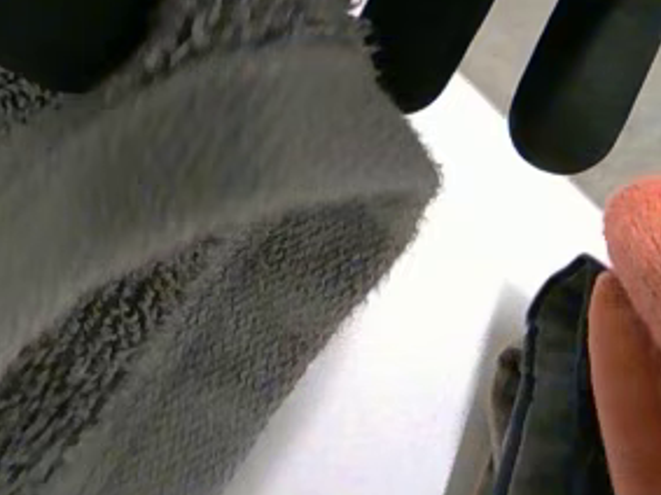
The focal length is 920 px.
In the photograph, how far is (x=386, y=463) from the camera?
0.917 feet

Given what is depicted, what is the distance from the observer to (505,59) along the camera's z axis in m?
0.561

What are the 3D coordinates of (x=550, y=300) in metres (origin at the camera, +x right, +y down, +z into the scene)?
(0.075, 0.017, 0.325)

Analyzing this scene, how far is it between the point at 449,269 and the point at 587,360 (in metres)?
0.106

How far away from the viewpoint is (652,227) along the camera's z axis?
24.7cm

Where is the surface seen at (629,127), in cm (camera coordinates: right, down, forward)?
(17.9, -7.3, 55.7)

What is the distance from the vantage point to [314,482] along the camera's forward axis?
255 millimetres

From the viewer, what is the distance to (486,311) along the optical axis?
0.379 meters

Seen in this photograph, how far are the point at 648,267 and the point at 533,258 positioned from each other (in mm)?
216

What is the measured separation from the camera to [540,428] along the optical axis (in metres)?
0.261

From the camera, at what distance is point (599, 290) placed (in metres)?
0.289

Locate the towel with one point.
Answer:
(148, 218)

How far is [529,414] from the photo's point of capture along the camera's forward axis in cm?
26.7

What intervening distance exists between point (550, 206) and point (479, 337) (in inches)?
7.00

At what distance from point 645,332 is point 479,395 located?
0.329ft
